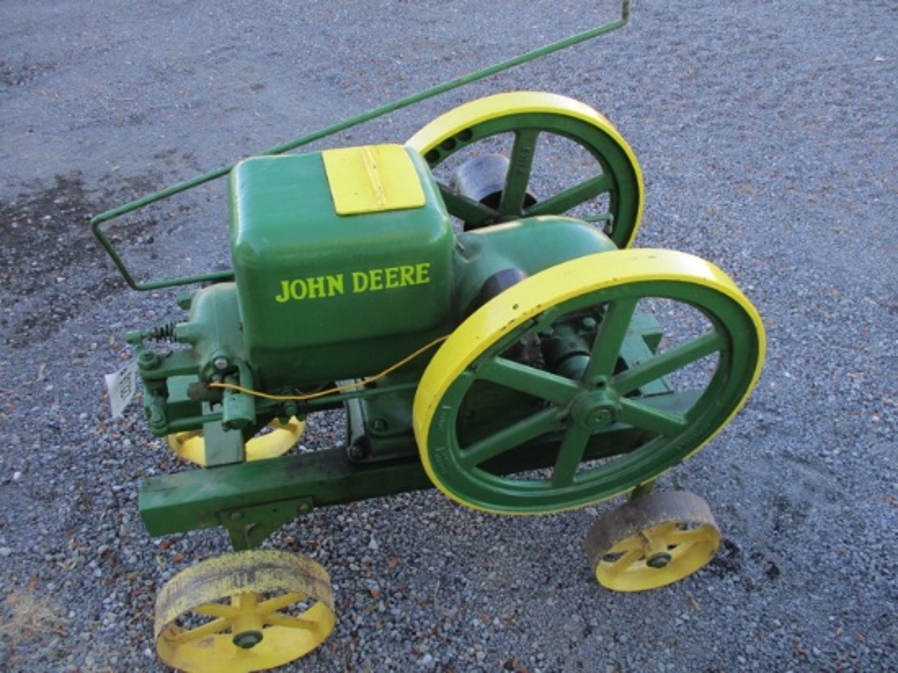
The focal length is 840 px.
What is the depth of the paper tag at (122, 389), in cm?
218.6
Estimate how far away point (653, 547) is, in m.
2.463
